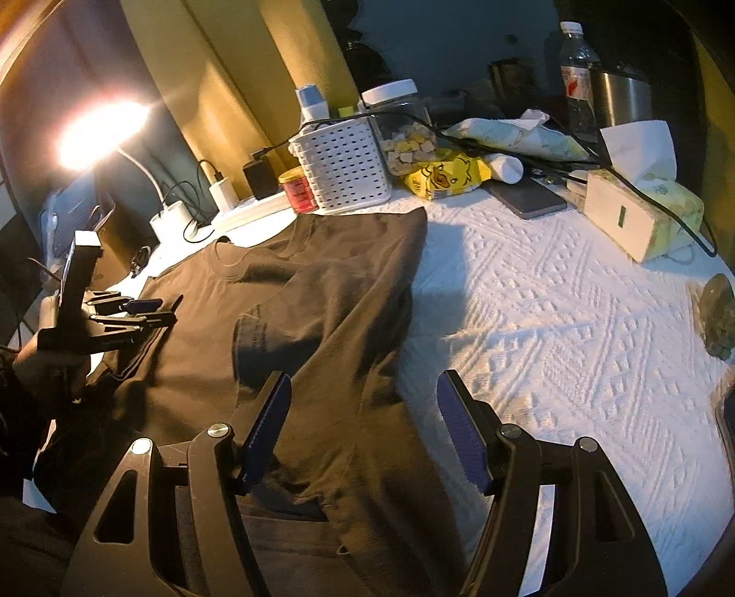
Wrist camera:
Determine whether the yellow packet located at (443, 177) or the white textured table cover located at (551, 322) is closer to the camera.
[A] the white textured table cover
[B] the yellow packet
[A] the white textured table cover
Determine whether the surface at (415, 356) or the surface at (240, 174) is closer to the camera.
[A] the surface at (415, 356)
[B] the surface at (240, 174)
[A] the surface at (415, 356)
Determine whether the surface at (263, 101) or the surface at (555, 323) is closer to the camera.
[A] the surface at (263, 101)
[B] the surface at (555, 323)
[B] the surface at (555, 323)
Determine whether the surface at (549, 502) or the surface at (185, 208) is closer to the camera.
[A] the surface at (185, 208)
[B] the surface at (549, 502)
[B] the surface at (549, 502)
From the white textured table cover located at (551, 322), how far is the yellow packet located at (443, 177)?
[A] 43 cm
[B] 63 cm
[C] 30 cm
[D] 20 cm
[D] 20 cm
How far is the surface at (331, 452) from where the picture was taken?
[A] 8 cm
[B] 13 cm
[B] 13 cm
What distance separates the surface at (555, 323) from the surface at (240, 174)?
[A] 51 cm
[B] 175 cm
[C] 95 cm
[A] 51 cm
